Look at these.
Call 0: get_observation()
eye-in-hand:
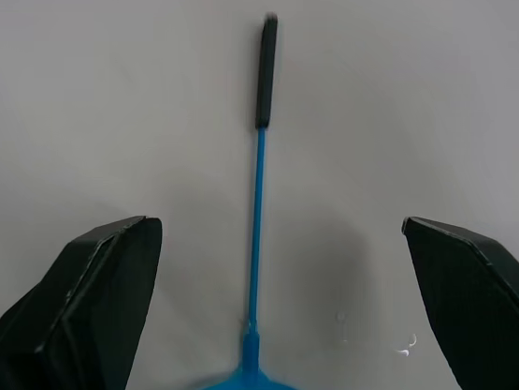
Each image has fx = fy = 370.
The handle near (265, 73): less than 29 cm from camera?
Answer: yes
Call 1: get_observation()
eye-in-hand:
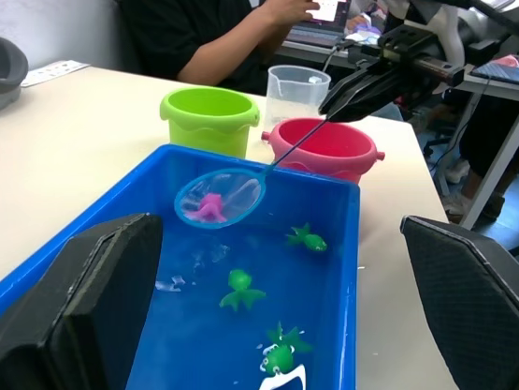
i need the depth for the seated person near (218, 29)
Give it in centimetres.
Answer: 100.8
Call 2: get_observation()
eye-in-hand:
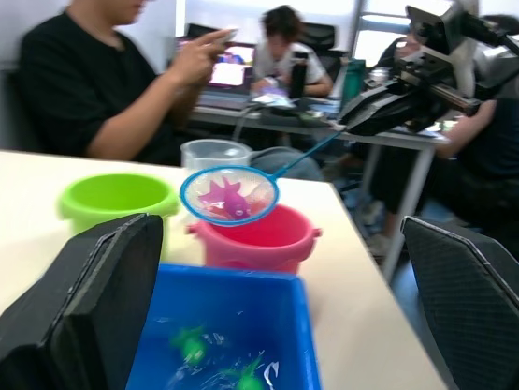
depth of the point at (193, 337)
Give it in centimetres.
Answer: 30.7
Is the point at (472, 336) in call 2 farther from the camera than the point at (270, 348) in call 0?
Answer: no
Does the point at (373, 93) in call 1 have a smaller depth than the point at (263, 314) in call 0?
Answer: no
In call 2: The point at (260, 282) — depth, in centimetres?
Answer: 30.4
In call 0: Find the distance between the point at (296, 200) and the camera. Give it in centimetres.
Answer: 11.5
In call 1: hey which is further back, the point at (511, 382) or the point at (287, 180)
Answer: point at (287, 180)
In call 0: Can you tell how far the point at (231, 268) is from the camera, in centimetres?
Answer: 11.2
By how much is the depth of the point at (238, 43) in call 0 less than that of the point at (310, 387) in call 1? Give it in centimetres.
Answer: 11.2
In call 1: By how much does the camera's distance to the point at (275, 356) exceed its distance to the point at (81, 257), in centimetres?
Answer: 17.8
